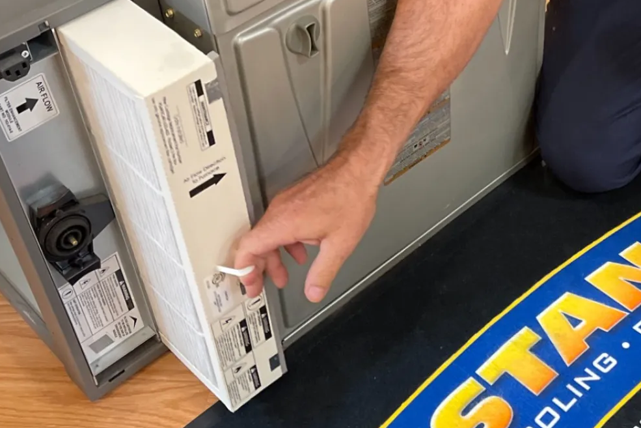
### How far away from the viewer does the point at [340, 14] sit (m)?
1.67

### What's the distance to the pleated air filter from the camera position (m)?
1.56

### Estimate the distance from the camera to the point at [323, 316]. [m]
2.00

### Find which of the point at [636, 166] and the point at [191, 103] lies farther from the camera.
point at [636, 166]

